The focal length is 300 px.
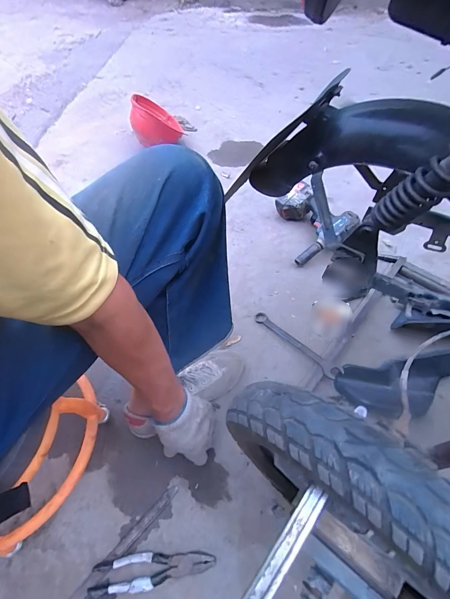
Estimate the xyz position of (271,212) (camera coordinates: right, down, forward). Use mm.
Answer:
(149, -280, 967)

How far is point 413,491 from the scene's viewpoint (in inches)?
7.74

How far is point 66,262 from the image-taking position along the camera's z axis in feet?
0.80

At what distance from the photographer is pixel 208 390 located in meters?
0.60

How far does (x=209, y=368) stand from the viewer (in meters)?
0.65

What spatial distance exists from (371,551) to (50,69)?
2.25 m

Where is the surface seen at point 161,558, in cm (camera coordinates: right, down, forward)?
(-10.4, 42.6, 49.5)

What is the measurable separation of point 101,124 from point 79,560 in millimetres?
1486

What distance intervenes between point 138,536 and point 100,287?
19.07 inches

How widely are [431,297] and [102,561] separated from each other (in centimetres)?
66.2

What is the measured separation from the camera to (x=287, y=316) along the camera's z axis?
0.76 m

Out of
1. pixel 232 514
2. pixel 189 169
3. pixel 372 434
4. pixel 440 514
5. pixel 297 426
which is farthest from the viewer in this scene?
pixel 232 514

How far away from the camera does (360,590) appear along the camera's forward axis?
266 millimetres

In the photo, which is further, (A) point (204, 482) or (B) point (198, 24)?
(B) point (198, 24)

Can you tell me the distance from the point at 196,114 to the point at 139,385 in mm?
1340

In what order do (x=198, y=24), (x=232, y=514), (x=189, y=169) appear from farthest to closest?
1. (x=198, y=24)
2. (x=232, y=514)
3. (x=189, y=169)

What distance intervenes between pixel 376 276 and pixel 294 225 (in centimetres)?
53.2

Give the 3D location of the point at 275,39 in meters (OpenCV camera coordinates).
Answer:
(0.321, -1.647, 1.905)

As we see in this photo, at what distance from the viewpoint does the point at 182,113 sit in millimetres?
1375

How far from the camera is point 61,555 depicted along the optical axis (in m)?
0.51

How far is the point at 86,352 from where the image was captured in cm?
40.6

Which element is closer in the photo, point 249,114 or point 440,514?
point 440,514

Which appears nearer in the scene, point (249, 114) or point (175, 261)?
point (175, 261)
